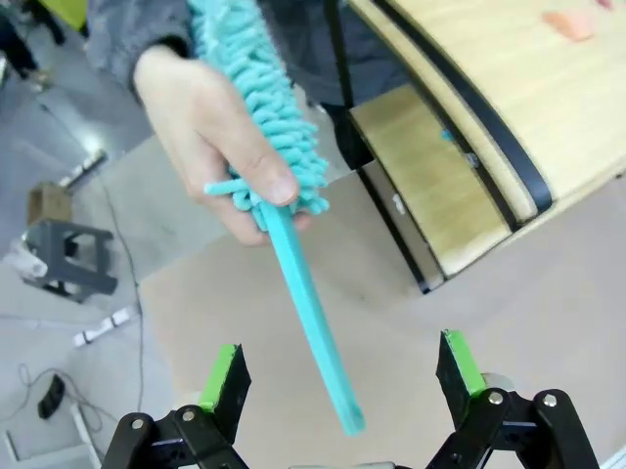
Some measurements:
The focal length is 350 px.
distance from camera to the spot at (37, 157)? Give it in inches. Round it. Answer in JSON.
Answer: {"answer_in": 68}
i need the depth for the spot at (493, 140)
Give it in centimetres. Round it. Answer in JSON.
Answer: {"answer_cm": 14}
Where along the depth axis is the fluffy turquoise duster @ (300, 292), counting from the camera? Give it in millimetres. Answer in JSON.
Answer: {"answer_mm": 203}
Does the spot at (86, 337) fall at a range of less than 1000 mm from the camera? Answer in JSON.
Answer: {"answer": false}
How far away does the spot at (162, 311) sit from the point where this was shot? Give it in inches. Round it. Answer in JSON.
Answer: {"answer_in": 20}
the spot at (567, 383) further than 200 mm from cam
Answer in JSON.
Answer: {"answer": true}
